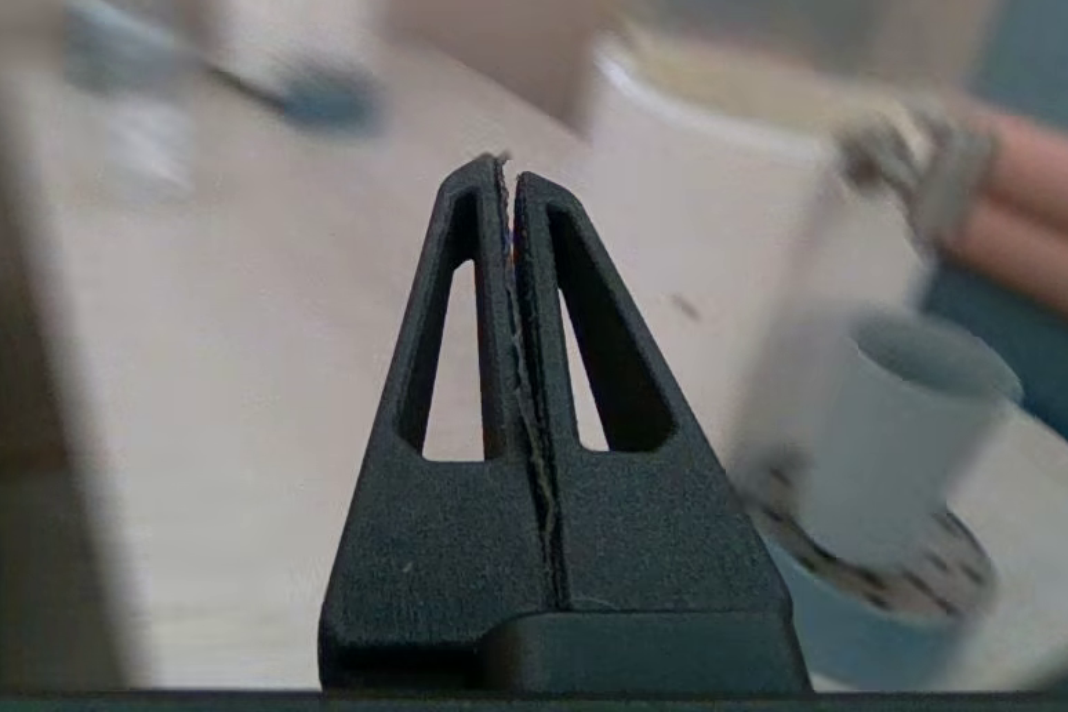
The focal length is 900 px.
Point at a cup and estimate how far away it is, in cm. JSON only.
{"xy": [916, 410], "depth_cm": 39.2}
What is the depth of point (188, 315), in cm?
65.1
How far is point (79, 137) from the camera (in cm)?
91.0
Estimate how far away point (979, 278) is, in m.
1.210
